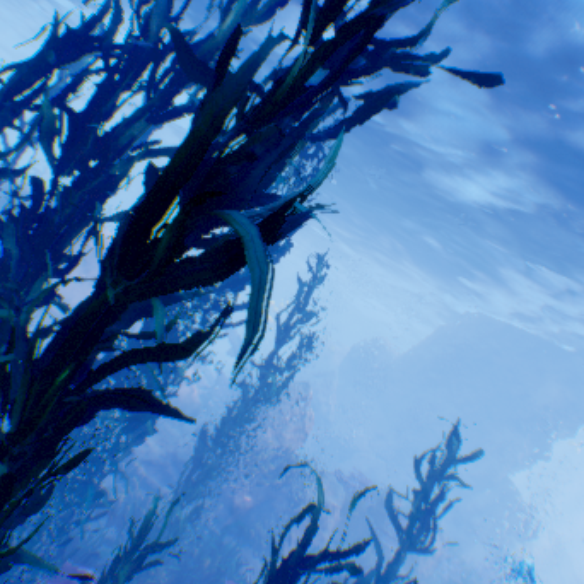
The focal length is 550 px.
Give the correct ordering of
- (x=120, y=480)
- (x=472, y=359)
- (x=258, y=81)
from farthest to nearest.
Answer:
(x=472, y=359)
(x=258, y=81)
(x=120, y=480)

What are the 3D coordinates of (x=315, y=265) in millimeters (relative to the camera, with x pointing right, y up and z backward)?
(474, 557, -10558)

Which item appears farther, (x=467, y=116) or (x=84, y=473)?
(x=467, y=116)

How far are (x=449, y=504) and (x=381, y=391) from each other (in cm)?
745

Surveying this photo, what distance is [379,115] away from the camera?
15874 mm

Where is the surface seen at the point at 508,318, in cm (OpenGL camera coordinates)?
(1210, -136, -3008)

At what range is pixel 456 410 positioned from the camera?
31.7 m

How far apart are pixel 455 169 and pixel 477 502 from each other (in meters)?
22.0

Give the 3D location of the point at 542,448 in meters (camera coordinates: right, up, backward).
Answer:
(13.77, -8.39, -30.23)

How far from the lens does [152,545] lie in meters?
5.88

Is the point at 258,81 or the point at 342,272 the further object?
the point at 342,272

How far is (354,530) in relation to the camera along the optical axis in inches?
686

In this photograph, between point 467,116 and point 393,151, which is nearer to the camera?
point 467,116

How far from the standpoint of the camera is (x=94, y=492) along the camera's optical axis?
25.9ft

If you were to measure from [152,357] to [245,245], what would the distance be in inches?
33.0

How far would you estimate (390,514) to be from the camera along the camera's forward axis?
8603 mm

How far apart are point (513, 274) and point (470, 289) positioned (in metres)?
6.73

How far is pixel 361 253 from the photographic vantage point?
3806 centimetres

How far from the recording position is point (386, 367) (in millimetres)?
34749

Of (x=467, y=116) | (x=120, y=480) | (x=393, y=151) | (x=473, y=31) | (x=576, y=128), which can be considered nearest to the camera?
(x=473, y=31)

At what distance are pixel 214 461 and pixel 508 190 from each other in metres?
11.0

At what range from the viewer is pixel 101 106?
410cm

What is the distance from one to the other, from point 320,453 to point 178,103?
67.4 ft
